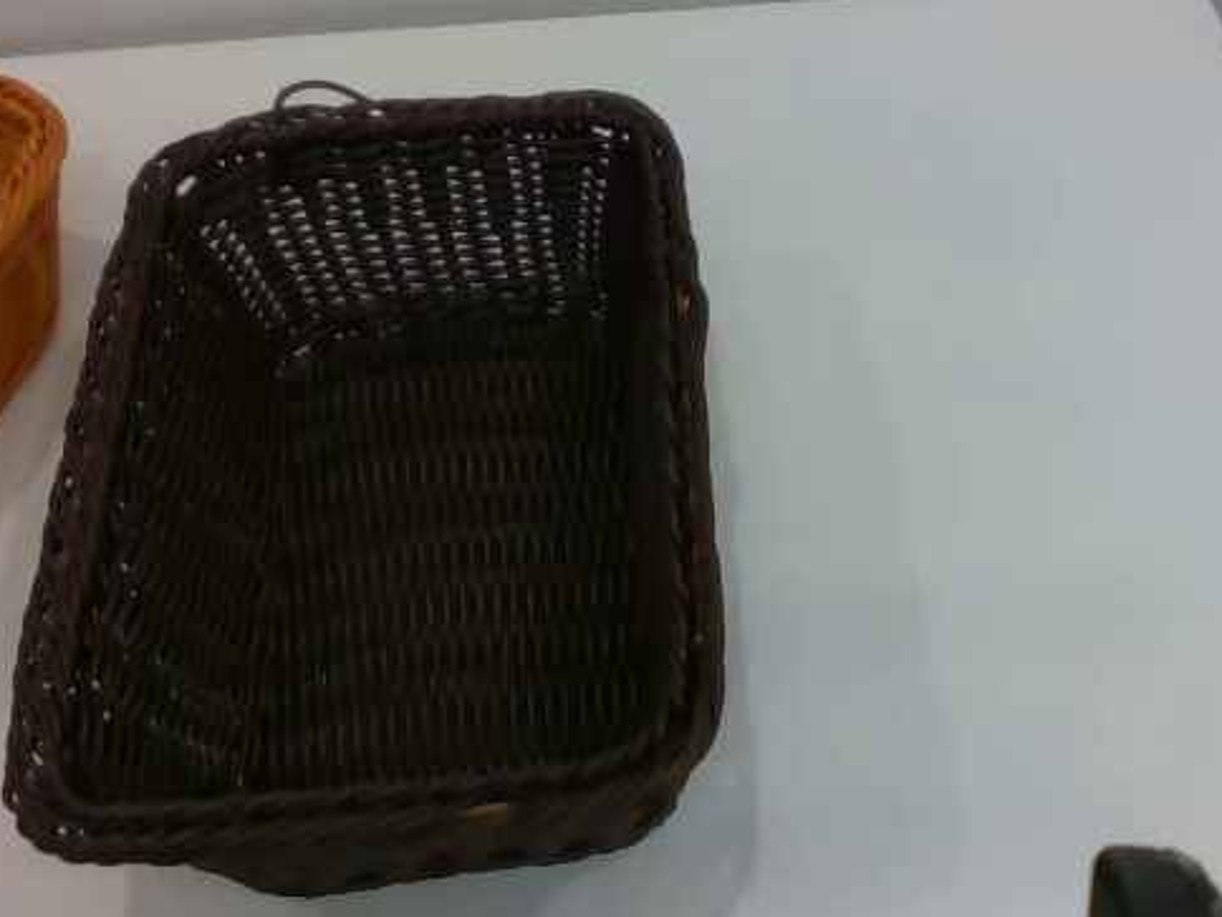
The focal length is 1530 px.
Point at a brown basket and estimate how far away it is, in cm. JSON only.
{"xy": [377, 610], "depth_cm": 56.2}
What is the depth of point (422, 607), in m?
0.563
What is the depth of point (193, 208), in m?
0.591
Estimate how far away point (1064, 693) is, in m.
0.543
